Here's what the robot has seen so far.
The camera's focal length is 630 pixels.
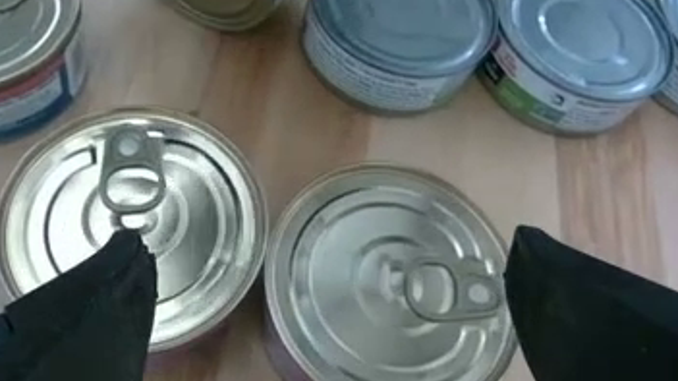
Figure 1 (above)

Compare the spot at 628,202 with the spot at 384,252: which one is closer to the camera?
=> the spot at 384,252
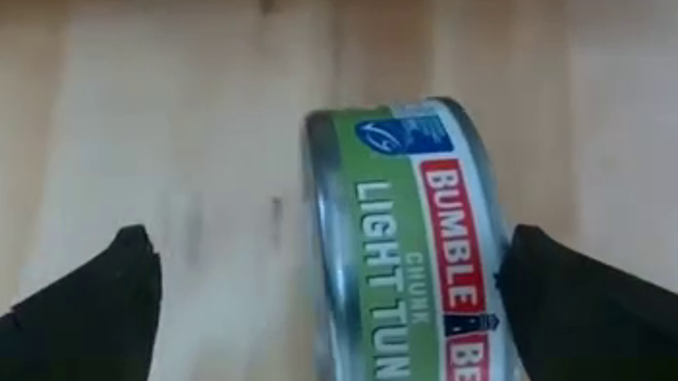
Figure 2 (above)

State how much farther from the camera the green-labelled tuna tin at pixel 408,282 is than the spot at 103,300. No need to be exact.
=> 4 cm
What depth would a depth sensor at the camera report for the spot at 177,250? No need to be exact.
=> 20 cm
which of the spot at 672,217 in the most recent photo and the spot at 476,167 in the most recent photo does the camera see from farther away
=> the spot at 672,217 in the most recent photo
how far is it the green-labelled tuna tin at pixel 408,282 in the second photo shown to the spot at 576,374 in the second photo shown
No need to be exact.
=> 3 cm
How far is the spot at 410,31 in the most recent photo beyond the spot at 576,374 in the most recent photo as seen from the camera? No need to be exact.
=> 12 cm
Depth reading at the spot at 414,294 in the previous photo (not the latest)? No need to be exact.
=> 22 cm
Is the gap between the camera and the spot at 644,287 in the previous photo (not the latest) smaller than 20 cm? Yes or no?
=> yes
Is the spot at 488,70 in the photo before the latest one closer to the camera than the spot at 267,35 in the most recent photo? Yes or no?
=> no
